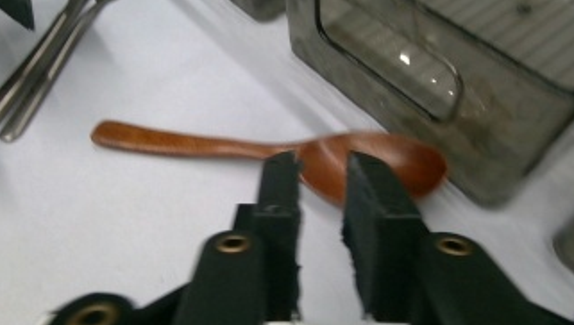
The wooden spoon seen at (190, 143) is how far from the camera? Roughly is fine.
Roughly 200 millimeters.

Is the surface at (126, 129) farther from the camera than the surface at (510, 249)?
yes

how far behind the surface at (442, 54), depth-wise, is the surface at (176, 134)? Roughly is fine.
by 68 millimeters

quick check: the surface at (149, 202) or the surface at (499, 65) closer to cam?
the surface at (499, 65)

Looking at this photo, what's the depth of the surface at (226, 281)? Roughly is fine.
The surface at (226, 281) sits about 60 millimeters away.

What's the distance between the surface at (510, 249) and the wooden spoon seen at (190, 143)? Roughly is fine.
Best guess: 155 millimeters.

